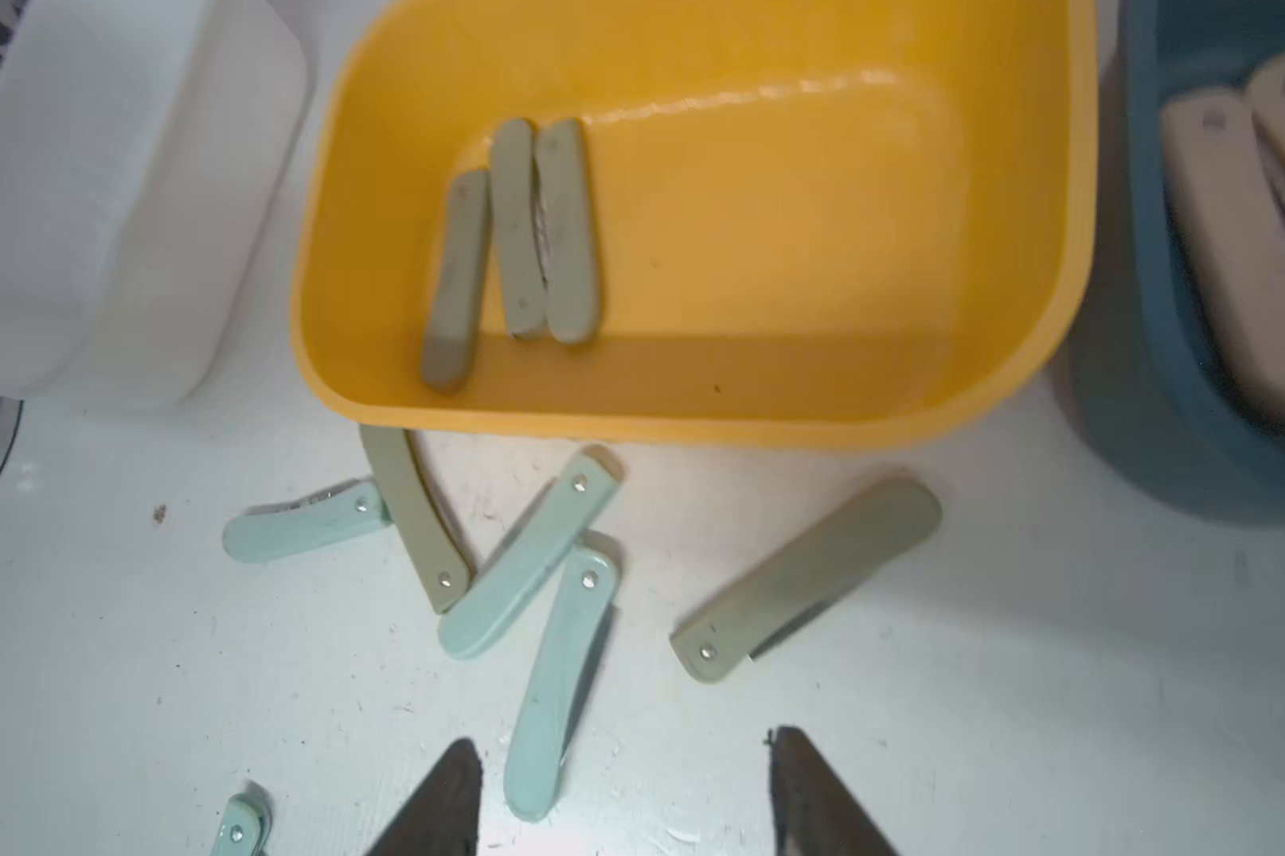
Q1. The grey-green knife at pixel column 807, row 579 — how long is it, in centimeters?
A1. approximately 9.8 centimeters

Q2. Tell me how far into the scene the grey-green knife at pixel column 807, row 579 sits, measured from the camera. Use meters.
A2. approximately 0.183 meters

